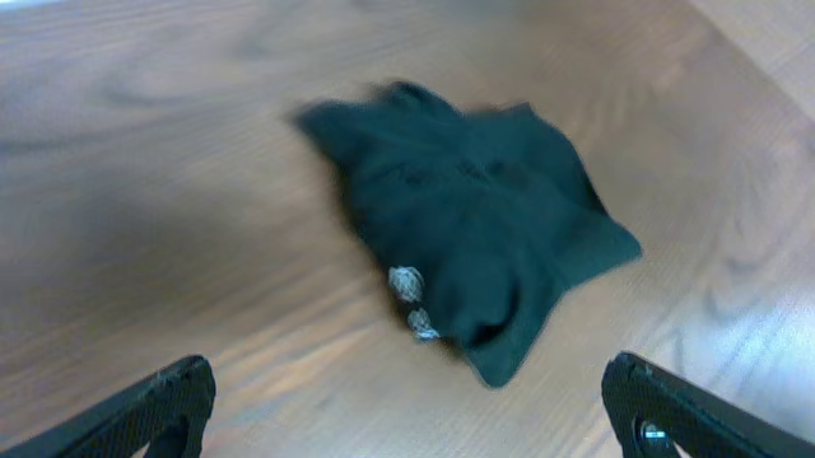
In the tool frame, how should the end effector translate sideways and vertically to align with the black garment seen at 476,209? 1.7in right / 1.2in down
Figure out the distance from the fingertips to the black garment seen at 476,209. about 7.0in
